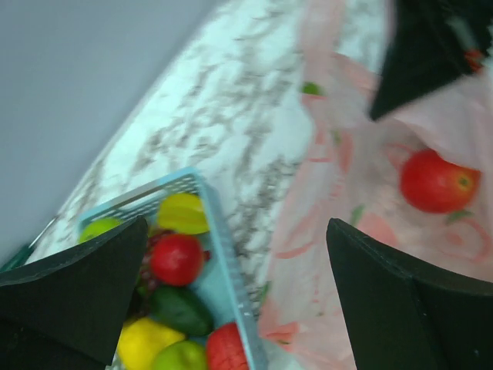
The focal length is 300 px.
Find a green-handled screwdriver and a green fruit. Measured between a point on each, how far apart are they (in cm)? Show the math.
Green-handled screwdriver: pixel (21, 257), depth ≈ 55.6 cm
Green fruit: pixel (177, 307), depth ≈ 40.3 cm
Difference in the image plane ≈ 33.0 cm
Depth difference = 55.6 - 40.3 = 15.3 cm
Straight-line distance = √(difference in the image plane² + depth difference²) = √(33.0² + 15.3²) = 36.4 cm
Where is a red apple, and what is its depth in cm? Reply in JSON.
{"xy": [437, 185], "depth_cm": 34.5}
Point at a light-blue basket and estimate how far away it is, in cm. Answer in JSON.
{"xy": [219, 285], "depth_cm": 44.8}
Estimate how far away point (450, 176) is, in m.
0.338
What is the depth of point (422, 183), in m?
0.354
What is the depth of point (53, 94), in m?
0.456
